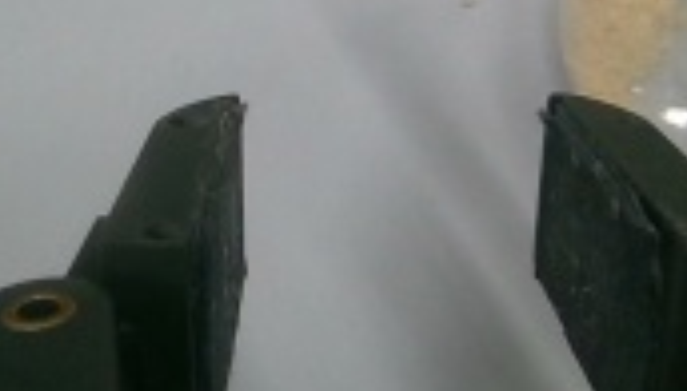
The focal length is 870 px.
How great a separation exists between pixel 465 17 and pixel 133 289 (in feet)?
0.357

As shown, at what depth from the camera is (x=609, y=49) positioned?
15.5 cm

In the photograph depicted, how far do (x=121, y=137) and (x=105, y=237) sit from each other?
0.098m

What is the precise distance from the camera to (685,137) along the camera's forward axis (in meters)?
0.145

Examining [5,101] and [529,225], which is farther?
[5,101]

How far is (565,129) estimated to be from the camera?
0.096 meters

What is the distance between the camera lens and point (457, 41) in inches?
6.39

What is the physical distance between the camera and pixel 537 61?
0.157 meters

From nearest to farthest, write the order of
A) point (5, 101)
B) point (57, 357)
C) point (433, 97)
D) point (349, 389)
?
point (57, 357) < point (349, 389) < point (433, 97) < point (5, 101)

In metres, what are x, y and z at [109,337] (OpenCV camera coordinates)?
(-0.018, 0.011, 0.067)

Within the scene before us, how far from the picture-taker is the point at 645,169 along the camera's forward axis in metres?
0.084

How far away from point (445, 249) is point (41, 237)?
0.075 m

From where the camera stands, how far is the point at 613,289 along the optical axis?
84mm

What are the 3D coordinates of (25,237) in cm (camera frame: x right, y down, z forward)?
(-5.9, 0.8, 16.2)

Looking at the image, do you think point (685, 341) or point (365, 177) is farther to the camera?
point (365, 177)

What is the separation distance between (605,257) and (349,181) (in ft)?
0.240

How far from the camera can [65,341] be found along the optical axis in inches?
2.57

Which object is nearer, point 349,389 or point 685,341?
point 685,341

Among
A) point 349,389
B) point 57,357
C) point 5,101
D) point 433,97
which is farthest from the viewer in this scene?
point 5,101

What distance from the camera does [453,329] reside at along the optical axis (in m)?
0.138

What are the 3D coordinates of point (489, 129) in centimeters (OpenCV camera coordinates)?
(2.6, -1.2, 15.3)
